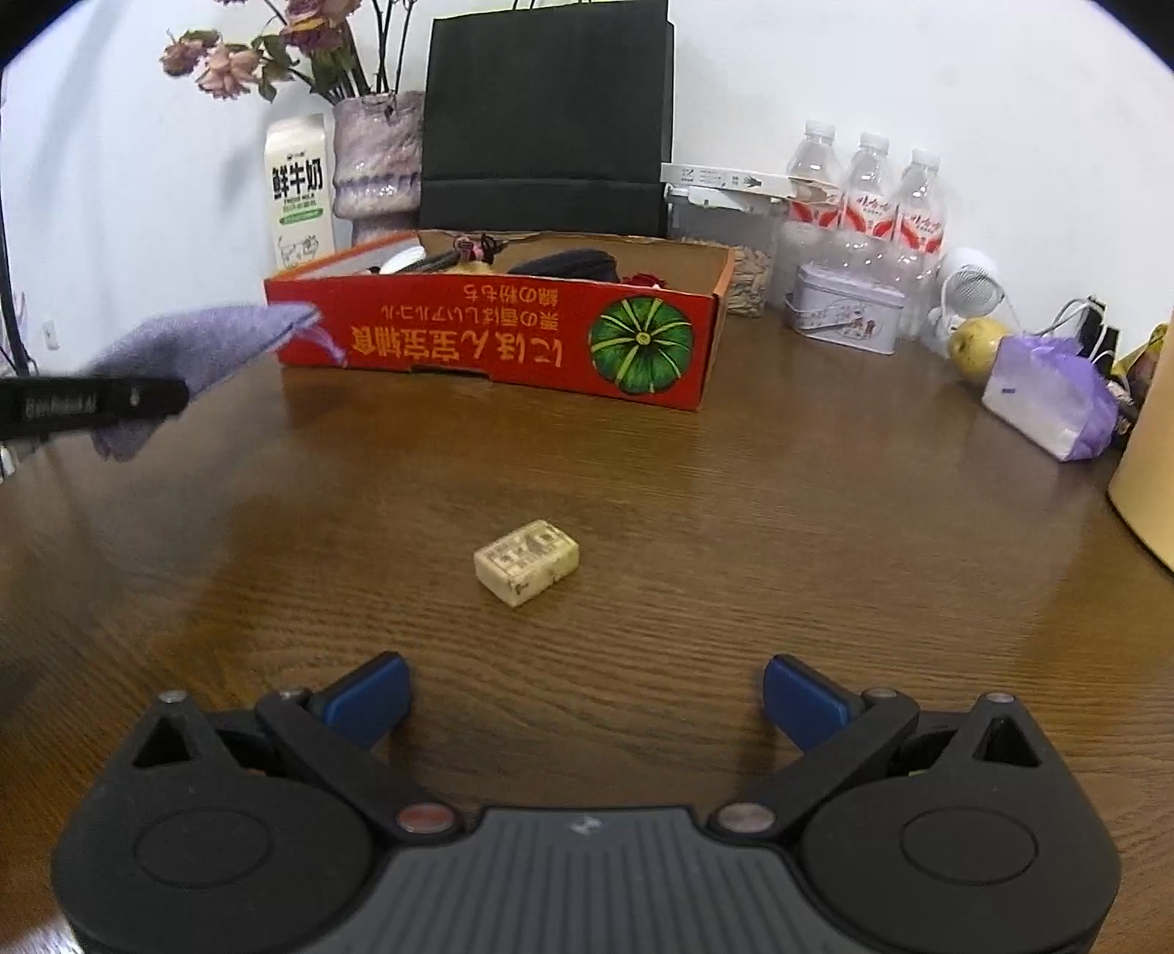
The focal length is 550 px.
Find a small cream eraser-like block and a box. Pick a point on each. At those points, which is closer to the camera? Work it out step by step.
Small cream eraser-like block: pixel (527, 563), depth: about 18.4 cm
Box: pixel (498, 345), depth: about 31.5 cm
Depths: 18.4 < 31.5
Closer to the camera: small cream eraser-like block
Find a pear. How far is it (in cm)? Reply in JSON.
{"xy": [971, 345], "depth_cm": 38.5}
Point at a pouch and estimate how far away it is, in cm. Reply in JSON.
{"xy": [199, 345], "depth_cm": 19.4}
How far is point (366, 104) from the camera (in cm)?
40.9
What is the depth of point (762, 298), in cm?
48.8
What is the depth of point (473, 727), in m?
0.145
